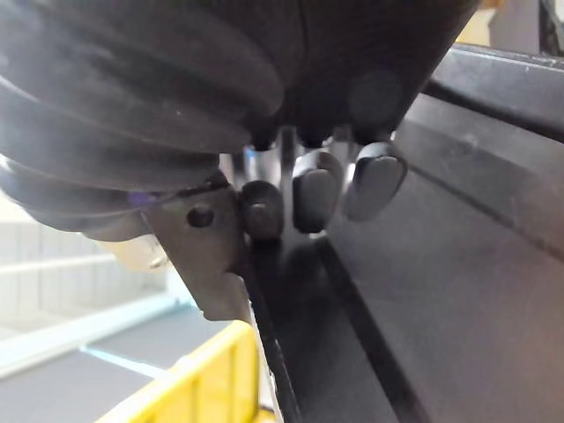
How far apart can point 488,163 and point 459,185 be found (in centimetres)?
2.5

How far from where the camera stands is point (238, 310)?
4.45 inches

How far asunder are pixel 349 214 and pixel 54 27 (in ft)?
0.309

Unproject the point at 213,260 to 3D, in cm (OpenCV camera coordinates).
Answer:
(-2.1, 1.3, 9.1)

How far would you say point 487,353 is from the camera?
3.91 inches

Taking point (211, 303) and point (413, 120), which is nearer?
point (211, 303)

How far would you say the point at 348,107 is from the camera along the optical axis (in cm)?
7.5

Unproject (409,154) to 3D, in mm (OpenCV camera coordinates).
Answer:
(90, -46, 179)

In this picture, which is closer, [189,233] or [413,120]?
[189,233]

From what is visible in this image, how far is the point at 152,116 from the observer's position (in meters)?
0.046

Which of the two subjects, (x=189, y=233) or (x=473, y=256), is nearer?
(x=189, y=233)

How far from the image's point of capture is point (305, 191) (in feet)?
0.306

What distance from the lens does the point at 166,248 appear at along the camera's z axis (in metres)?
0.083

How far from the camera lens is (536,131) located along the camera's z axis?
0.534 ft

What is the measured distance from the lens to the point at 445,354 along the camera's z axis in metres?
0.099

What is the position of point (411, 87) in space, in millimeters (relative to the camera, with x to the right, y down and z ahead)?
(36, -35, 69)

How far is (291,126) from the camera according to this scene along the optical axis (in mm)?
81

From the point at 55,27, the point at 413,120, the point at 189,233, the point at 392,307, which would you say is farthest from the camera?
the point at 413,120

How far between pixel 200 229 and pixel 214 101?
0.129 ft

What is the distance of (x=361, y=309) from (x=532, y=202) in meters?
0.115

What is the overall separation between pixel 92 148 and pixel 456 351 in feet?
0.429

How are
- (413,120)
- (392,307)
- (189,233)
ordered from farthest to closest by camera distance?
(413,120), (392,307), (189,233)

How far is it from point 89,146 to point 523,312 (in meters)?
0.161
